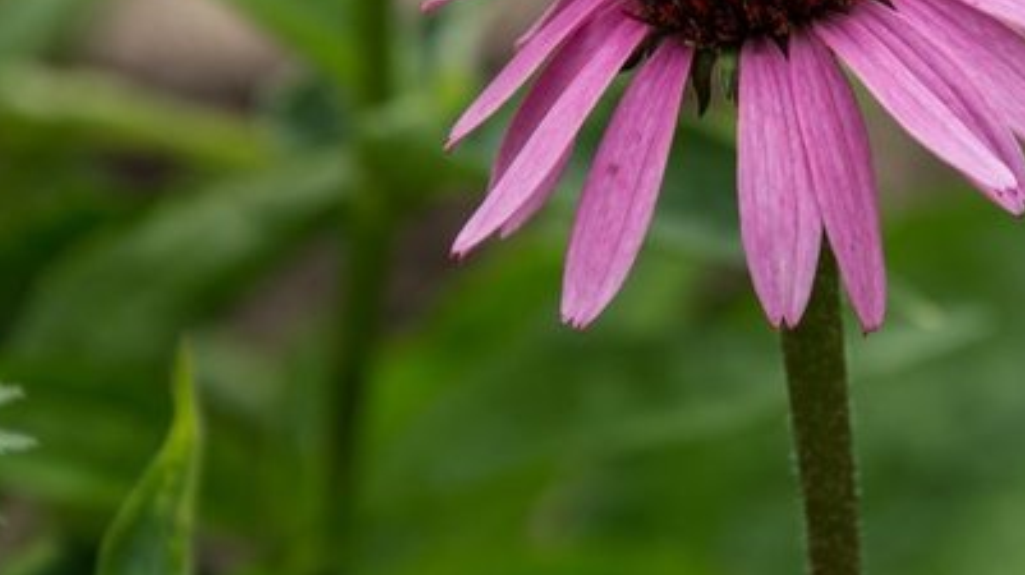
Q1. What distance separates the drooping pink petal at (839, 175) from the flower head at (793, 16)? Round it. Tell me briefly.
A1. It's about 3 centimeters.

